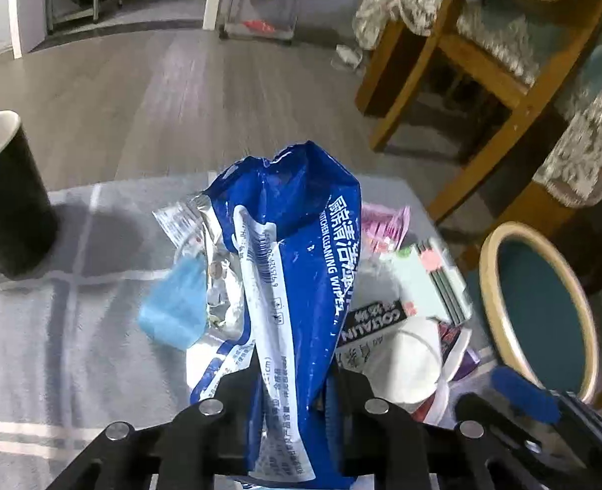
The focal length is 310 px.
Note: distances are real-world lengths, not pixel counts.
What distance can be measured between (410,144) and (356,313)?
88.9cm

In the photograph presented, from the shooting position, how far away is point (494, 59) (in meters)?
0.457

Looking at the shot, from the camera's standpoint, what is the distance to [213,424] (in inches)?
2.62

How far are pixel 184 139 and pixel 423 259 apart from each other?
0.641 meters

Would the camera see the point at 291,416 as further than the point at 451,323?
No

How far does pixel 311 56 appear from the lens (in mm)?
1227

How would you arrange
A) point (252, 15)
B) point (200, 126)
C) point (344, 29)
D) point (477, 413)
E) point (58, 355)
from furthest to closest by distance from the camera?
point (344, 29) > point (252, 15) > point (200, 126) > point (58, 355) > point (477, 413)

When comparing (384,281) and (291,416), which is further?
(384,281)

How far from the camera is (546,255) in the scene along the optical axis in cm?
34.8

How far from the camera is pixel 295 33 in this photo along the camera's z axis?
131.6cm

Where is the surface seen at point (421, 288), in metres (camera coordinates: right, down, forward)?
(0.089, 0.030, 0.212)

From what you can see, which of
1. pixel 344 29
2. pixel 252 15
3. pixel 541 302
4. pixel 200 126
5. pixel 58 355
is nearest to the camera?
pixel 58 355

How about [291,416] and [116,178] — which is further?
[116,178]

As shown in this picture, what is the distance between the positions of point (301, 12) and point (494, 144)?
129.2 cm

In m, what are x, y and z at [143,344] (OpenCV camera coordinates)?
(-0.109, 0.066, 0.183)

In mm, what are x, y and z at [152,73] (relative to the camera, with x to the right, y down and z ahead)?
(-506, -613, 860)

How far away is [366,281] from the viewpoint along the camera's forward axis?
21.0 cm

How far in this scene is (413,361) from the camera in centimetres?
16.0

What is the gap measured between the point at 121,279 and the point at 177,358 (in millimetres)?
76

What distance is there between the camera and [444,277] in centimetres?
21.7

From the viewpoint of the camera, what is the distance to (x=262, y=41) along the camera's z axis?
122.8cm

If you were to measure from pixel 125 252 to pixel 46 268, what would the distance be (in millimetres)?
73

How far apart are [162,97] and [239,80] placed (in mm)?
271
